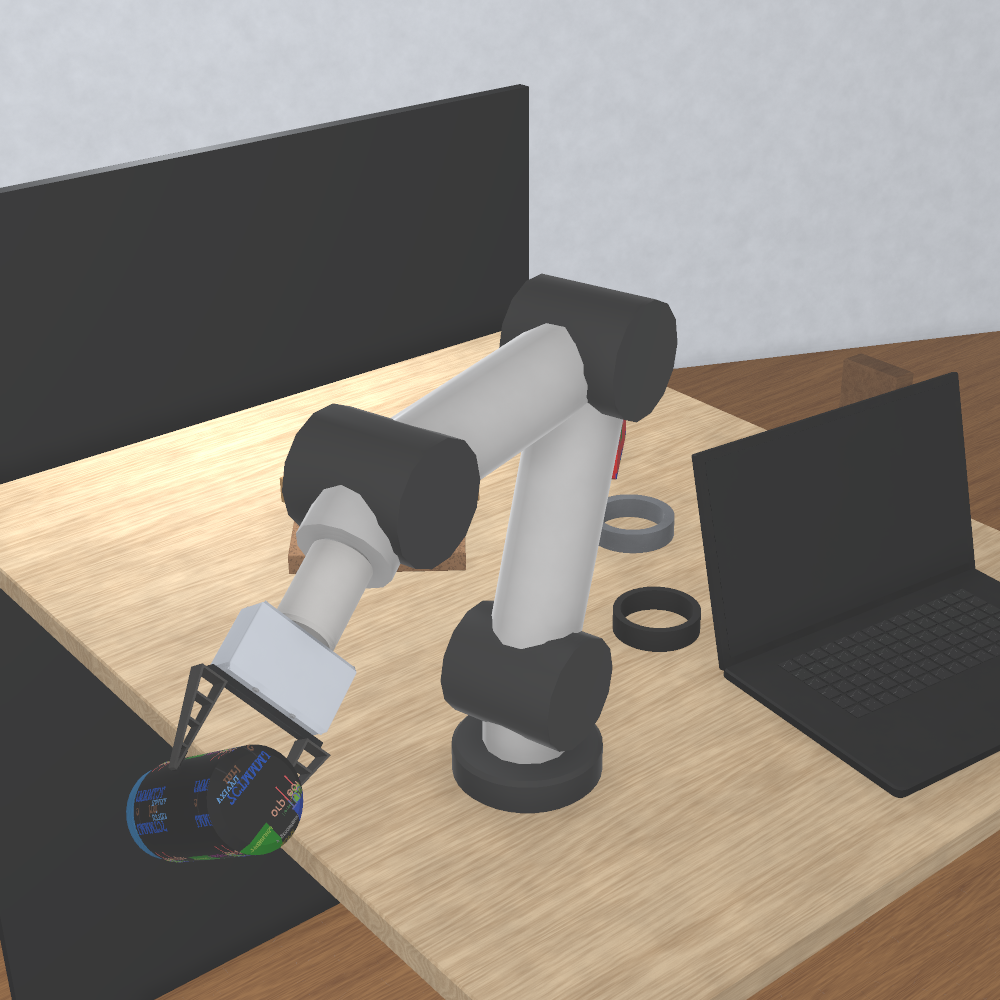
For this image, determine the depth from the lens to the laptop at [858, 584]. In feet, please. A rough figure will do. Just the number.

6

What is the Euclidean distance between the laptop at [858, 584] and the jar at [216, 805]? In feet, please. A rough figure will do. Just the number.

3

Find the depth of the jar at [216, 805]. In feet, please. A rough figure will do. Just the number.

3

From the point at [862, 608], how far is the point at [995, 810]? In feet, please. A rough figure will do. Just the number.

1

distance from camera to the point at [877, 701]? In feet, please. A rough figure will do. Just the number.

5

